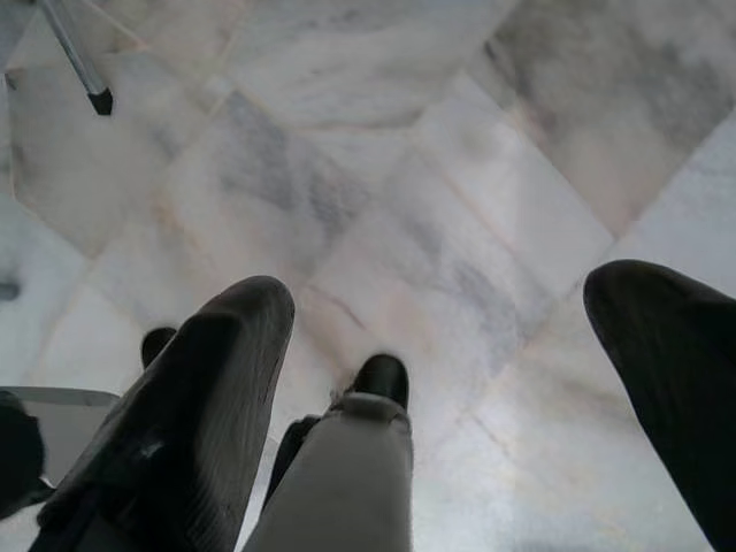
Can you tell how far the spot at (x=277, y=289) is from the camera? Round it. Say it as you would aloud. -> Ten centimetres
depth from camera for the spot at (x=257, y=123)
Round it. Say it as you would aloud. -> Sixty-seven centimetres
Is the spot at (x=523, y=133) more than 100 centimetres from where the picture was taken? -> No
